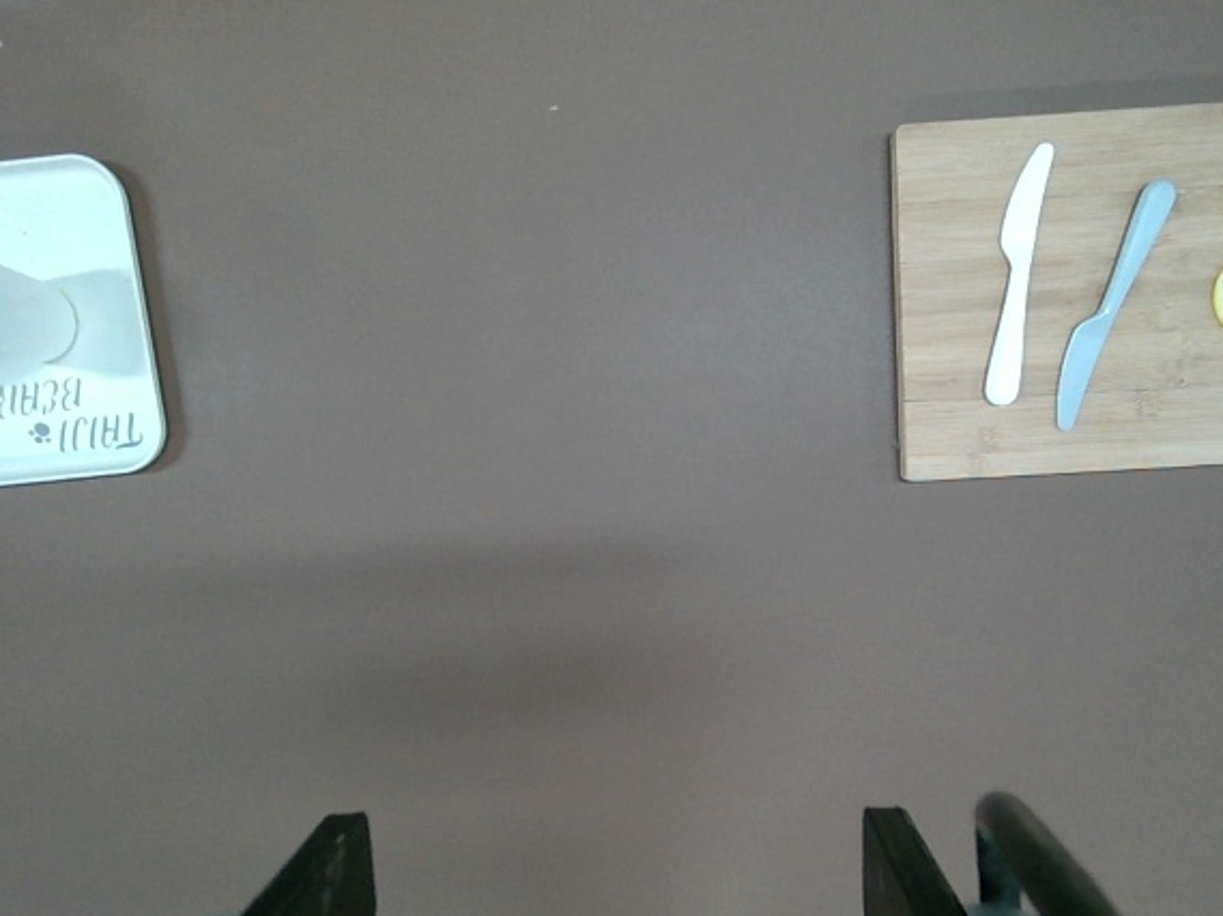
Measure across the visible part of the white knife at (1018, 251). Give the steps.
Actual size ~ 16.5 cm
Edges: (997, 402), (1033, 154)
Size in the image = sqrt((1033 - 997)**2 + (402 - 154)**2) = 251 px
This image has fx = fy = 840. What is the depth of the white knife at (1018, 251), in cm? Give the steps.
Depth = focal length * actual size / size in the image = 840 * 16.5 / 251 = 55.2 cm
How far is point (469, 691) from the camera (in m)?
0.616
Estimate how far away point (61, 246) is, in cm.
58.2
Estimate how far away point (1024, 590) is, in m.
0.597
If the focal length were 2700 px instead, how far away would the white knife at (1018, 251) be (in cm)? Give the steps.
Depth = focal length * actual size / size in the image = 2700 * 16.5 / 251 = 177.5 cm
